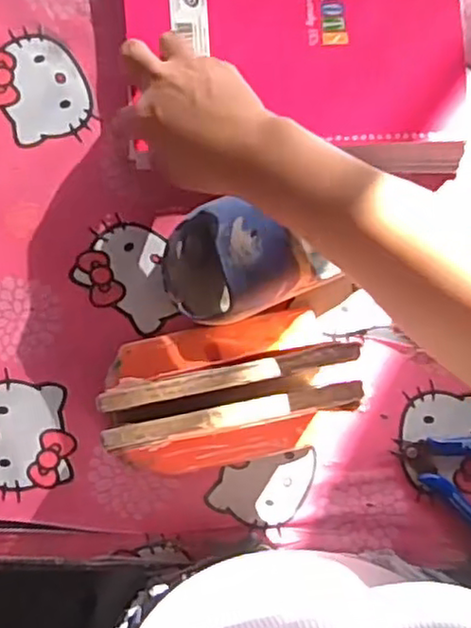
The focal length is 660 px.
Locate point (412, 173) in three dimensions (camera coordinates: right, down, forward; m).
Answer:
(0.137, -0.107, 0.531)

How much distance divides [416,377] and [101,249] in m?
0.258

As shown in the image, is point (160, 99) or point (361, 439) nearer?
point (160, 99)

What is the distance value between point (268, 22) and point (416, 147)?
144 mm

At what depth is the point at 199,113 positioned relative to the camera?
0.410m

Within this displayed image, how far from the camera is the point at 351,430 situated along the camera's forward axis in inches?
19.85

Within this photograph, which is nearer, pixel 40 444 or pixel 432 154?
pixel 40 444

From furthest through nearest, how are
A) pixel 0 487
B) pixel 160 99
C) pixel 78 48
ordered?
pixel 78 48
pixel 0 487
pixel 160 99

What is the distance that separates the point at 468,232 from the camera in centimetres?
38.1

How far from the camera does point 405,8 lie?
1.697 ft

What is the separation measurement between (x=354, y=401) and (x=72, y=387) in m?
0.210

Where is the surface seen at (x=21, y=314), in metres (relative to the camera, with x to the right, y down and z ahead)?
(-0.158, 0.001, 0.486)

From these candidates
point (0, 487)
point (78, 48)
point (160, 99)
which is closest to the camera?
point (160, 99)

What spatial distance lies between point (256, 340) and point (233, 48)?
0.214 meters

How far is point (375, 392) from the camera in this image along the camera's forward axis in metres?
0.508

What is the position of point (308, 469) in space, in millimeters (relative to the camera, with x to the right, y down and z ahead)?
(55, 117, 495)

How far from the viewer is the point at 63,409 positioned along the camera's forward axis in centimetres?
48.1

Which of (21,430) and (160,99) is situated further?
(21,430)

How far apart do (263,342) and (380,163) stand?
0.168m

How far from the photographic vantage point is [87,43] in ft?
1.695

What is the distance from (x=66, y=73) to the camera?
512mm

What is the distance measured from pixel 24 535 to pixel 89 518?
0.159 feet

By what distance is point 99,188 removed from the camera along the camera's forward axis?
0.505 meters
